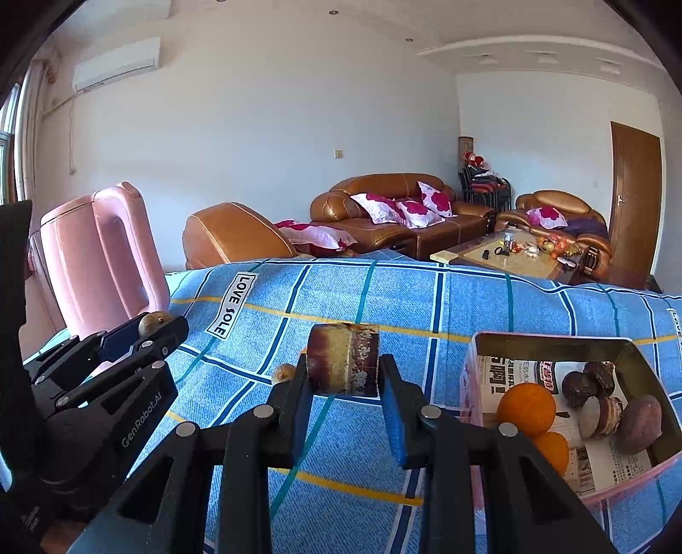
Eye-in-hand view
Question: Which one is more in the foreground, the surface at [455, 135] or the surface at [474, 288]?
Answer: The surface at [474, 288]

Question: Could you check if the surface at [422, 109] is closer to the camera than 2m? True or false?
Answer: False

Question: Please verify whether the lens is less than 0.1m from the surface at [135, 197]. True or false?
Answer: False

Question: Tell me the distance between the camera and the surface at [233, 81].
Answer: 1.5m

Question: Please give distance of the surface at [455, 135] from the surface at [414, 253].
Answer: 2.9m

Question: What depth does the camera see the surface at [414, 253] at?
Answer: 2.0m

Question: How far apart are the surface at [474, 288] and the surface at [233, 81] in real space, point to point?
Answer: 2.5m

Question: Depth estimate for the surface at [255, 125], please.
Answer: 1.8m

